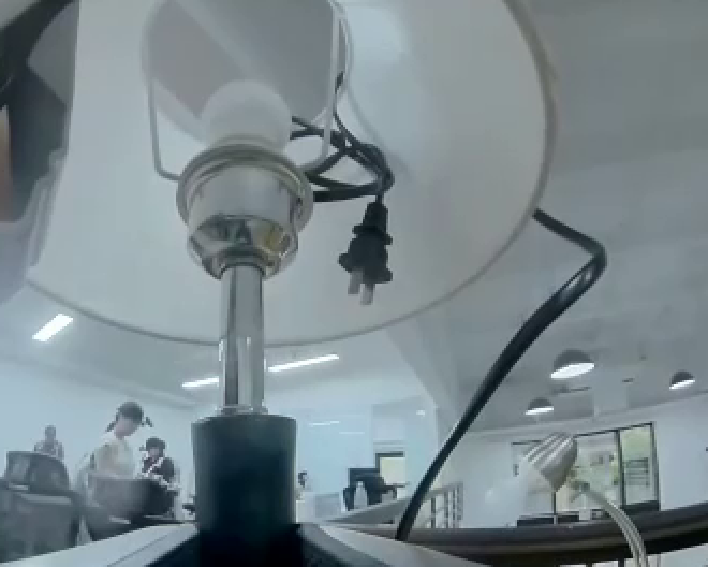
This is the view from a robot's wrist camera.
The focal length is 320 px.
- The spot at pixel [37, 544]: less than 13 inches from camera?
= No
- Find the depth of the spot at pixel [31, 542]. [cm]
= 57
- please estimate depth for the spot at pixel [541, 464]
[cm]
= 32
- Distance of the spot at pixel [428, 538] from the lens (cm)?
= 58
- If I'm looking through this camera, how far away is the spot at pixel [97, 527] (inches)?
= 28
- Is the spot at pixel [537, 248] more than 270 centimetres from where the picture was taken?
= Yes
